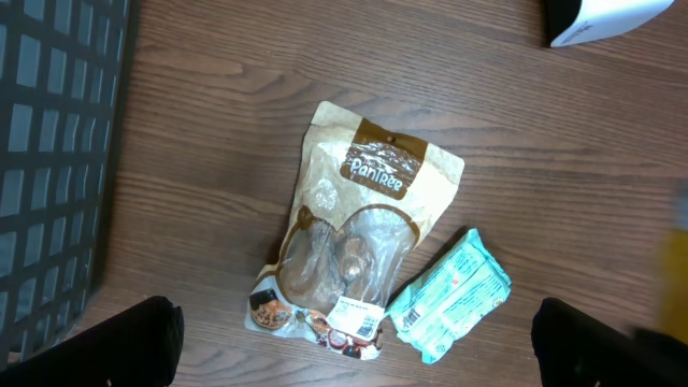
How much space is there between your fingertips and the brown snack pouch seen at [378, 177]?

Around 24.5 centimetres, I'd say.

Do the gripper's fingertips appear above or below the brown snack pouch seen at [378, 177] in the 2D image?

The gripper's fingertips appear below the brown snack pouch seen at [378, 177] in the 2D image.

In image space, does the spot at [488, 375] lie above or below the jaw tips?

The spot at [488, 375] appears below the jaw tips in the 2D image.

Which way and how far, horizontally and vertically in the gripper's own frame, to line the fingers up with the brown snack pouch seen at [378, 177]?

Shift 3.2 centimetres to the right and 6.0 centimetres down.

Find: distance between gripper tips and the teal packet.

My estimate: 27.7 centimetres.

